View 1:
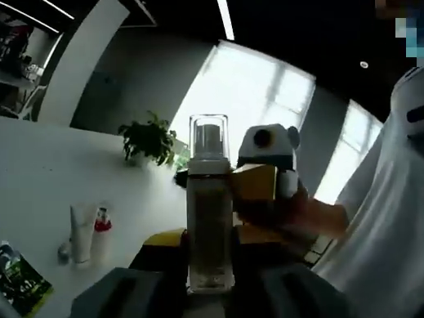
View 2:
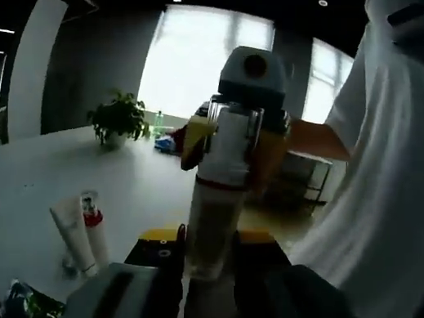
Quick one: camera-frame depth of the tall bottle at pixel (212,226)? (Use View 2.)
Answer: 0.3 ft
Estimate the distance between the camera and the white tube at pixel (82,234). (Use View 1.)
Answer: 0.7 ft
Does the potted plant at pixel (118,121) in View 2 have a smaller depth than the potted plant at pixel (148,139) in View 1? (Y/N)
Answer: Y
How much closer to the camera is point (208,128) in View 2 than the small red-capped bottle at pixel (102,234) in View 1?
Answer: 0.5 ft
